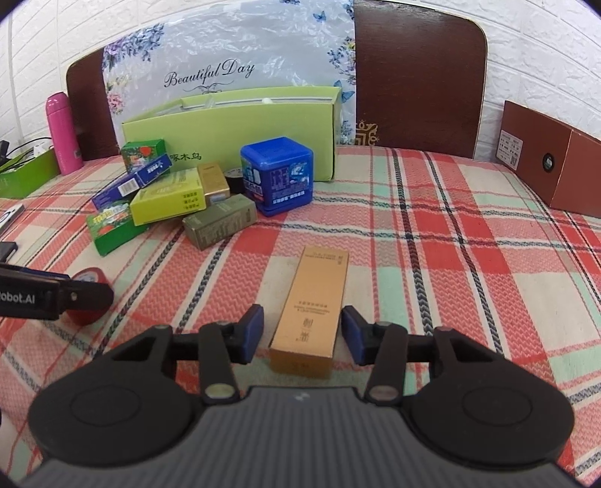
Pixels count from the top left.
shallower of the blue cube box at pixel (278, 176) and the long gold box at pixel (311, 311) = long gold box
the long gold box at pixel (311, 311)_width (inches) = 1.1
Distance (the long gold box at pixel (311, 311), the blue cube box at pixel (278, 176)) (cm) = 14.2
